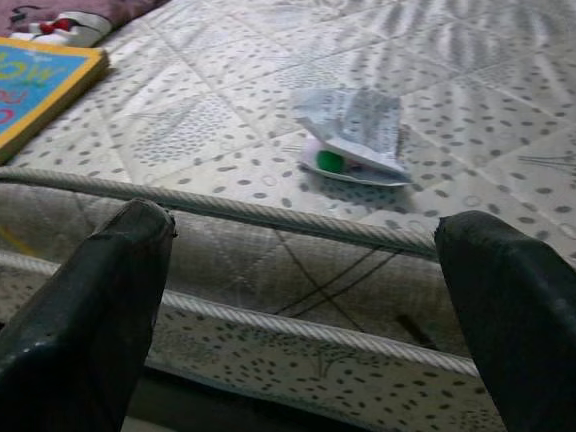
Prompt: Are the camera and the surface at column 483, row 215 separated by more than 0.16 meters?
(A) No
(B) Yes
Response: (A)

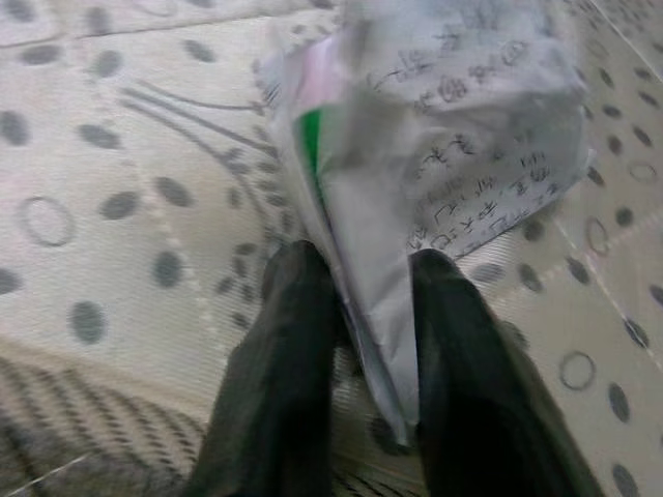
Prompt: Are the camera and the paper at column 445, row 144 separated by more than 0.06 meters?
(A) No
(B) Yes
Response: (B)

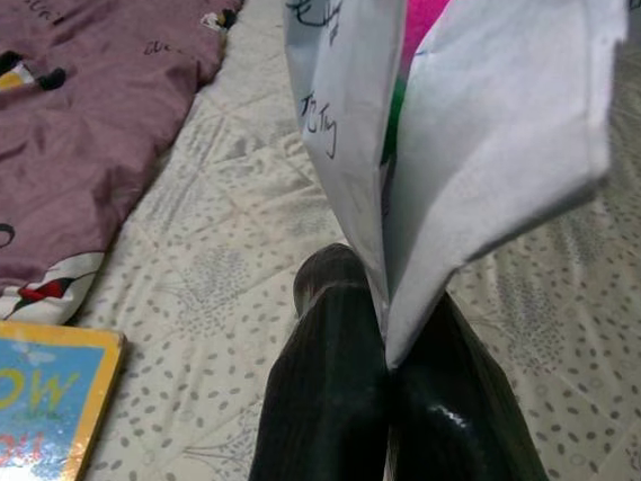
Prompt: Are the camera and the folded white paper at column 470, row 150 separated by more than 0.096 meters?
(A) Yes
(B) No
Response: (B)

